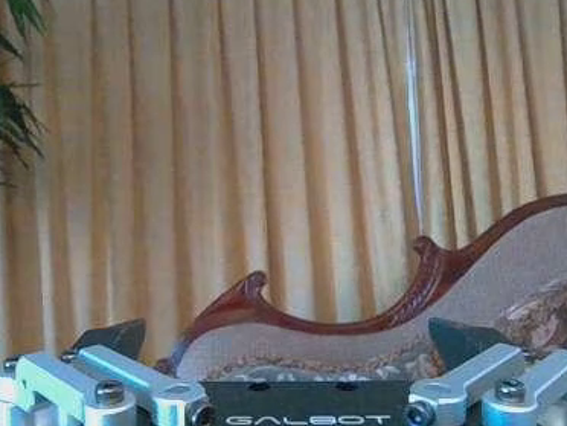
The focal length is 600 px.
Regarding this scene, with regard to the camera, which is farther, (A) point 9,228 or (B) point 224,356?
(A) point 9,228

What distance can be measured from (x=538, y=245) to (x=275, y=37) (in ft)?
4.303

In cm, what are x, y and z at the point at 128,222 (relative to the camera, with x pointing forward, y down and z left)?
(244.4, 3.6, 63.5)

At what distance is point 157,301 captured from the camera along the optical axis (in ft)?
8.036

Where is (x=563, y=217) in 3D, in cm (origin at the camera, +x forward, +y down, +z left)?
(200.8, 1.3, -92.0)

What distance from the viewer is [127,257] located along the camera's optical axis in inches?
96.18

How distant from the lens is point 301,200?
97.77 inches

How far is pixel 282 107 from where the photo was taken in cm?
249.0

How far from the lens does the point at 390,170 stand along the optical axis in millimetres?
2490

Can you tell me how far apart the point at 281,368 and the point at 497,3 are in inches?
73.75

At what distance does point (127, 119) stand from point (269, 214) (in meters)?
0.705

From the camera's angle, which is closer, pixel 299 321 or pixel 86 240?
pixel 299 321

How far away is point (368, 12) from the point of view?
2527 mm

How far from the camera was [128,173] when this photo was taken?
2.445 metres

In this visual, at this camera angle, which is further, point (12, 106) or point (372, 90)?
point (372, 90)

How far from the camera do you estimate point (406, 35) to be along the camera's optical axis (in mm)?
2530

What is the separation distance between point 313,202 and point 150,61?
2.940 ft

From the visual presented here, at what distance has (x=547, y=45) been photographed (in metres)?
2.615

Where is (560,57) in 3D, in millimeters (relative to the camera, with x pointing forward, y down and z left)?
(2618, -677, -1200)

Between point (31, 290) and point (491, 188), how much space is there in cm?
196.0

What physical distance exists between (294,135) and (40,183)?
1.067 m
